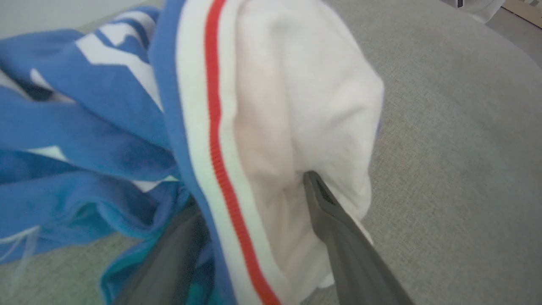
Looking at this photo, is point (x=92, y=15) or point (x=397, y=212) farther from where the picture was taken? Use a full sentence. Measured from the camera, the farther of point (x=92, y=15) and point (x=397, y=212) is point (x=92, y=15).
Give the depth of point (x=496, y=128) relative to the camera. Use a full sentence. Relative to the camera, point (x=496, y=128) sits at a depth of 20.7 centimeters.
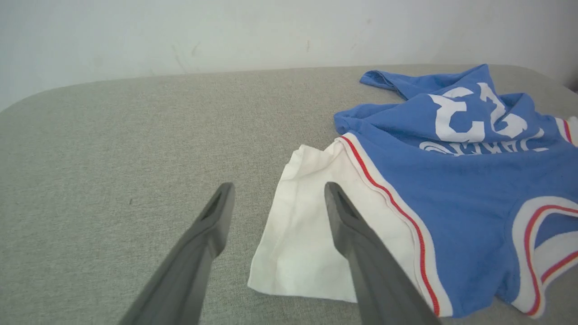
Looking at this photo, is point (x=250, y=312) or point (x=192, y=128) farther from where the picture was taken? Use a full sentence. Measured from the camera, the farther of point (x=250, y=312) and point (x=192, y=128) is point (x=192, y=128).
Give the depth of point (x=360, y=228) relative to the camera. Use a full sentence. Relative to the camera, point (x=360, y=228) sits at a depth of 7.9 centimeters.
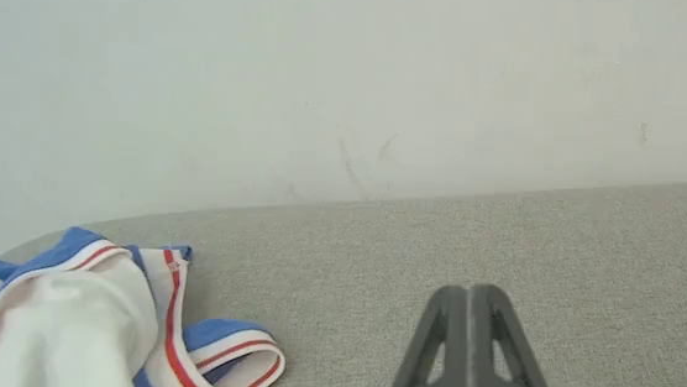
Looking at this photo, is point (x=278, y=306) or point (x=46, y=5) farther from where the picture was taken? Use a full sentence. Measured from the camera, the farther of point (x=278, y=306) and point (x=46, y=5) is point (x=46, y=5).
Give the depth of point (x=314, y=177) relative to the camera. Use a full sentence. Relative to the camera, point (x=314, y=177) sits at a depth of 58.6 centimeters.
